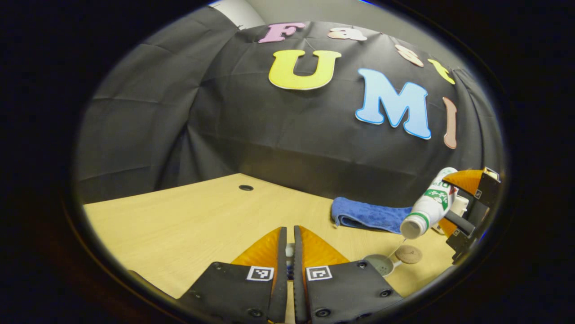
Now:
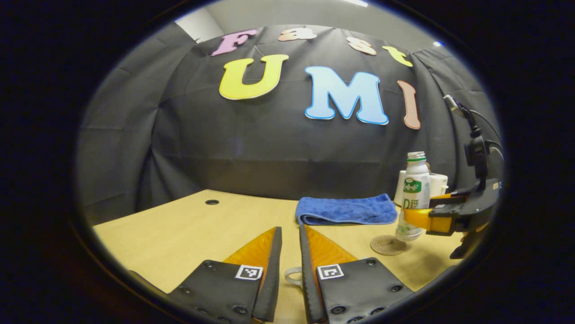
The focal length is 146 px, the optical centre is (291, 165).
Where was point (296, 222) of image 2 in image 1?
[331, 222]
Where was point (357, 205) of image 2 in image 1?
[387, 213]
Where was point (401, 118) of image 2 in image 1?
[441, 135]
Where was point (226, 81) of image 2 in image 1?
[276, 69]
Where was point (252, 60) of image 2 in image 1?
[303, 53]
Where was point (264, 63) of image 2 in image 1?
[316, 57]
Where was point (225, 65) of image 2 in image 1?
[275, 53]
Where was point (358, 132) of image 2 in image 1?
[402, 141]
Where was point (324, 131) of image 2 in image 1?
[370, 135]
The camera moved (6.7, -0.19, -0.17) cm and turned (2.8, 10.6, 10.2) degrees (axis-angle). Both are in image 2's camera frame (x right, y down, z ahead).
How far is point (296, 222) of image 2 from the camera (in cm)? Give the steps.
Same point in image 1: (331, 222)
Lens distortion: too large to triangulate
Depth: about 42.9 cm
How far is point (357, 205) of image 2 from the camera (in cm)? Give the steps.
Same point in image 1: (387, 213)
Lens distortion: too large to triangulate
Depth: about 48.8 cm
